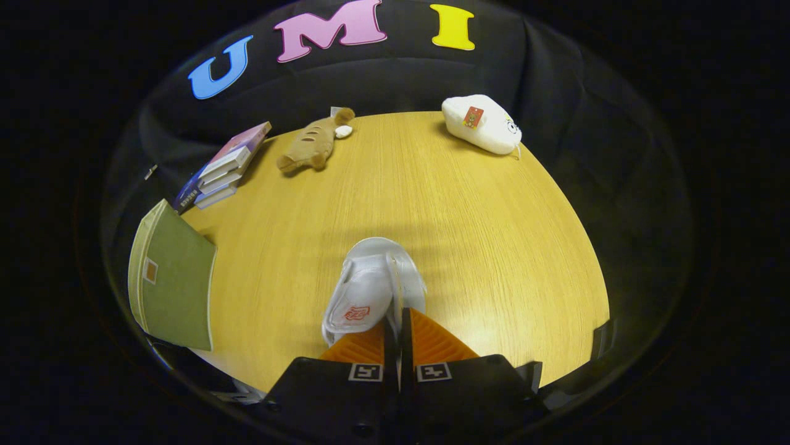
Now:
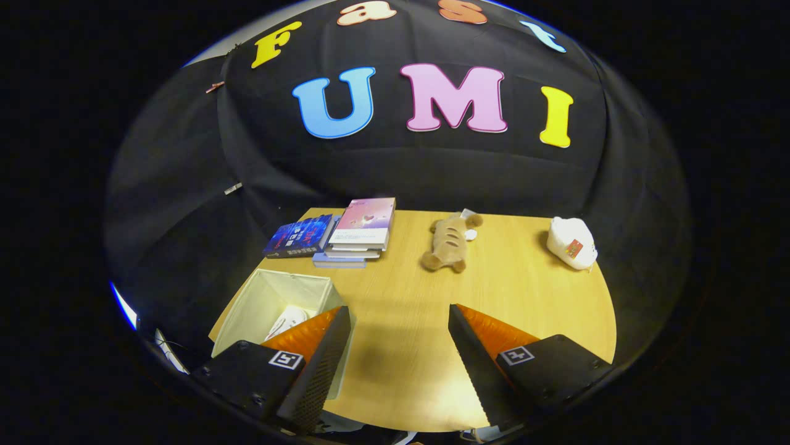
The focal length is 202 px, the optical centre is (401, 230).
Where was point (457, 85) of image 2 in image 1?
[327, 18]
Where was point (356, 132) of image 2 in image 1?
[233, 82]
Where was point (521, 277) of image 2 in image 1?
[404, 164]
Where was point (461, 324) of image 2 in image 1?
on the gripper
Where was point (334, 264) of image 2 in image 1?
[210, 199]
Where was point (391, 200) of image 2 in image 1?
[263, 124]
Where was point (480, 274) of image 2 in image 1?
[347, 169]
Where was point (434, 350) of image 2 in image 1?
[277, 270]
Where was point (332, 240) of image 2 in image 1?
[203, 175]
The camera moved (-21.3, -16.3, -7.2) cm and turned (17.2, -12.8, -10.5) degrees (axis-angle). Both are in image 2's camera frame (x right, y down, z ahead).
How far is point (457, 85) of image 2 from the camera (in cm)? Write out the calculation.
Match in image 1: (327, 18)
Lens distortion: too large to triangulate
Depth by eye ≈ 47.5 cm
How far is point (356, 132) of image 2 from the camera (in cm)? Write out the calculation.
Match in image 1: (233, 82)
Lens distortion: too large to triangulate
Depth by eye ≈ 64.8 cm
